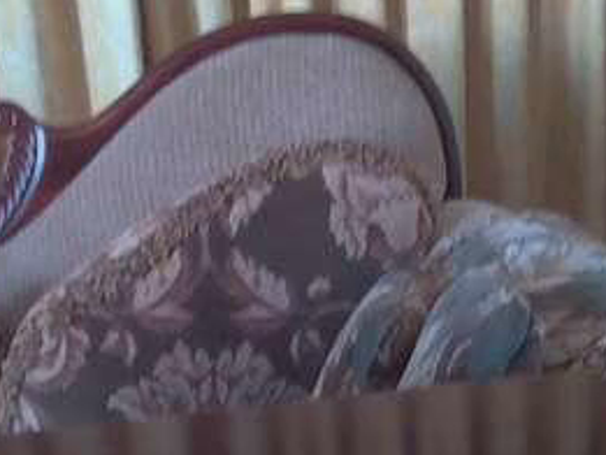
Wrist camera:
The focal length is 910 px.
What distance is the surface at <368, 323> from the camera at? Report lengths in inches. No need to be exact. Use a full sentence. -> Measured from the camera, the surface at <368, 323> is 47 in away.
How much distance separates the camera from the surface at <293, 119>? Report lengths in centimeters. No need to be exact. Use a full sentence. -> From the viewpoint of this photo, the surface at <293, 119> is 162 cm away.
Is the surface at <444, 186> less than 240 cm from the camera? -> Yes
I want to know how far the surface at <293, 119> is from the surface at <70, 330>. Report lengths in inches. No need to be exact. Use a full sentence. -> A straight line from the surface at <293, 119> to the surface at <70, 330> would be 21 in long.
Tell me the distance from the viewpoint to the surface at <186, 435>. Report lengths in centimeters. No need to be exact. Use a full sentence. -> From the viewpoint of this photo, the surface at <186, 435> is 50 cm away.
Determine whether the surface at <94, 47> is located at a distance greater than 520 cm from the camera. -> No
